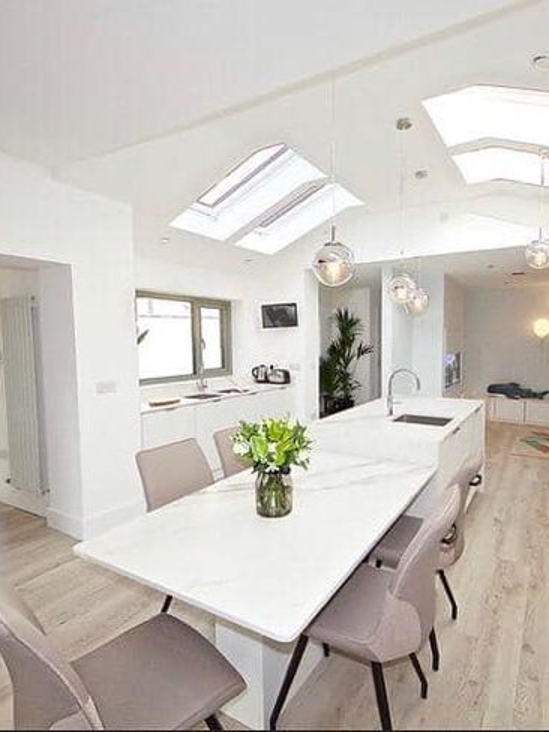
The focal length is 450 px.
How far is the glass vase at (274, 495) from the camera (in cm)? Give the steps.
Opposite edges: (274, 472), (274, 518)
Physical span ≈ 18.7 cm
Apparent span = 518 - 472 = 46 px
Depth = focal length · physical span / apparent span = 450 · 18.7 / 46 = 182.9 cm
